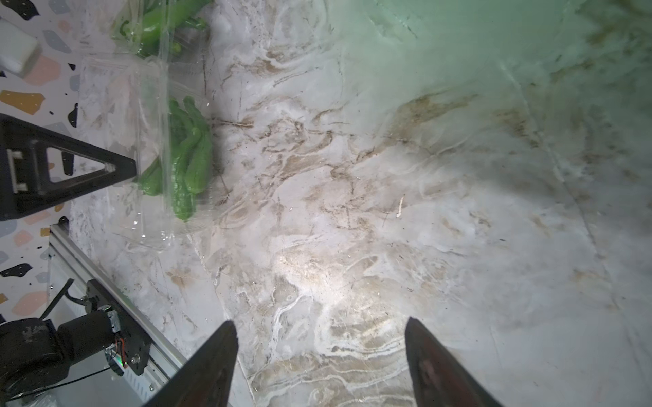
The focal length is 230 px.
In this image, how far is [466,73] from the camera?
17.0 centimetres

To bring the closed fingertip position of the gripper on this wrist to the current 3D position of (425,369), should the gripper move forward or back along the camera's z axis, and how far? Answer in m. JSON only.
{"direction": "back", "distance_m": 0.017}

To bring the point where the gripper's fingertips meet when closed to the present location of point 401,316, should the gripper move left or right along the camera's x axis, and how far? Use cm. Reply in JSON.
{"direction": "right", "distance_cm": 6.9}

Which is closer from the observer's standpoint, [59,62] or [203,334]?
[203,334]

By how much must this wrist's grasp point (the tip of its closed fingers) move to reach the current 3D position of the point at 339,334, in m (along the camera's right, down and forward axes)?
(0.017, 0.072, 0.131)

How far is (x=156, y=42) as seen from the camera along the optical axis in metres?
0.271

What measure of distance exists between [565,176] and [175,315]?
17.98 inches

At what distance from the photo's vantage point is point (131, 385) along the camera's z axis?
1.308ft

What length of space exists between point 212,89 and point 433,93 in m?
0.251

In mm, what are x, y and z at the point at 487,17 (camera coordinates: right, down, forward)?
(119, -123, 163)

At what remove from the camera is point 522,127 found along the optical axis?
0.158 meters

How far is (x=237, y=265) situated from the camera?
0.280m

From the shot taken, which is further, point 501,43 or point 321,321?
point 321,321

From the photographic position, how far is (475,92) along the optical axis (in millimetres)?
168

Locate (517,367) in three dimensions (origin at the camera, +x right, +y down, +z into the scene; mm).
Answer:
(143, 113, 166)

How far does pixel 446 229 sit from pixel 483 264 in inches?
1.34

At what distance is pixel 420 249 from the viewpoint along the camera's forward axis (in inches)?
7.49

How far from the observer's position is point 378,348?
21.0cm

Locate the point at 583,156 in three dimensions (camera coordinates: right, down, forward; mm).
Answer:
(168, -27, 146)

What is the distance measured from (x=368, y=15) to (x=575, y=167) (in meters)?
0.187

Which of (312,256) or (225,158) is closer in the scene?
(312,256)

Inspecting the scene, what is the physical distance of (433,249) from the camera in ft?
0.611

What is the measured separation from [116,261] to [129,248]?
2.14 inches

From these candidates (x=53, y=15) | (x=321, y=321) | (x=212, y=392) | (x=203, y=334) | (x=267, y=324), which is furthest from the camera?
(x=53, y=15)

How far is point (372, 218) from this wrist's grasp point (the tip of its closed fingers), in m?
0.125

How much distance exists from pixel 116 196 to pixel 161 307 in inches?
7.73

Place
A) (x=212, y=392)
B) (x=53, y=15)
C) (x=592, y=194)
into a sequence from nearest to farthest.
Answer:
(x=212, y=392) < (x=592, y=194) < (x=53, y=15)
